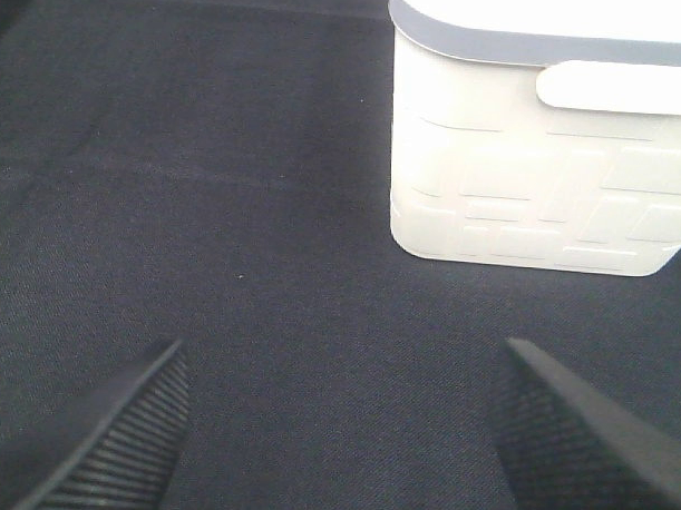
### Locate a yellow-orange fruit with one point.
No yellow-orange fruit in view, so I can't say.

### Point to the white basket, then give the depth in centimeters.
(517, 176), 32.6 cm

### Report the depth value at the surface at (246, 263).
Its depth is about 42.0 cm.

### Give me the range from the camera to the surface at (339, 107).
The surface at (339, 107) sits about 52.3 cm away.

